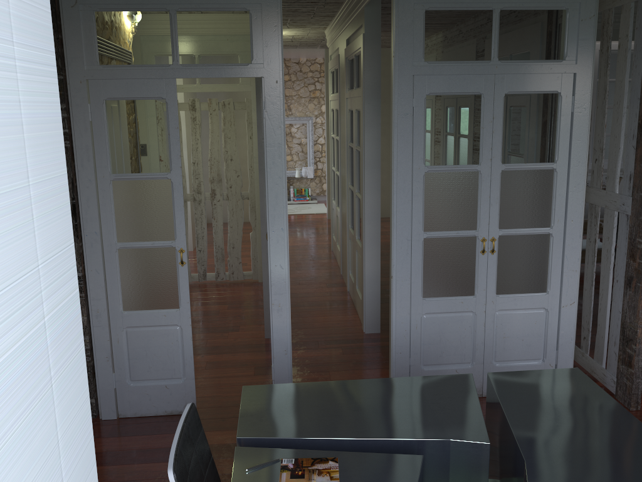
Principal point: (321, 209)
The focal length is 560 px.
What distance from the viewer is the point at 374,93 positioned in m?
4.59

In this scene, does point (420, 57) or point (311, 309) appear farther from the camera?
point (311, 309)

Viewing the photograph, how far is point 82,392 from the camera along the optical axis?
1.92ft

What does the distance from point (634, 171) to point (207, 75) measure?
274cm

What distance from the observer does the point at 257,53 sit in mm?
3320

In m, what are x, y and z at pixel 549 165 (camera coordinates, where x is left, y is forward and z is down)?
(-1.48, 3.59, -0.29)

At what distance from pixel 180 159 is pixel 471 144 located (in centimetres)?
183

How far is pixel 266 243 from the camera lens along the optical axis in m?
4.75

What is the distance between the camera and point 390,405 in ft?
8.27

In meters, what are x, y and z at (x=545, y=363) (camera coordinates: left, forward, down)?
(-1.55, 3.84, 1.06)

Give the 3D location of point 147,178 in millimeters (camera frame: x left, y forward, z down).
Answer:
(1065, 3410, -193)

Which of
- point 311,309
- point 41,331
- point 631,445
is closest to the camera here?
point 41,331

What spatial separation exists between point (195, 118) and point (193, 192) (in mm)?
836

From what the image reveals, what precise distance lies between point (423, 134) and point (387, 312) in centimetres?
248

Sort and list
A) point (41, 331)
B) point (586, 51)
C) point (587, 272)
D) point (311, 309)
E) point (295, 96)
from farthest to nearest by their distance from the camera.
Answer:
point (295, 96), point (311, 309), point (587, 272), point (586, 51), point (41, 331)

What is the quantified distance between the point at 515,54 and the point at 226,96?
22.3 ft

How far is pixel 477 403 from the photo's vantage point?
2.52 metres

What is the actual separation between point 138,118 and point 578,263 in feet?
9.84

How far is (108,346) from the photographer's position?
140 inches

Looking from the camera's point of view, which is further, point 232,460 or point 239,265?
point 239,265

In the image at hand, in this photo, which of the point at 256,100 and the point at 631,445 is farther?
the point at 256,100

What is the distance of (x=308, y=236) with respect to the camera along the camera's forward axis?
876 centimetres

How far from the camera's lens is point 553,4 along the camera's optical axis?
3406 millimetres
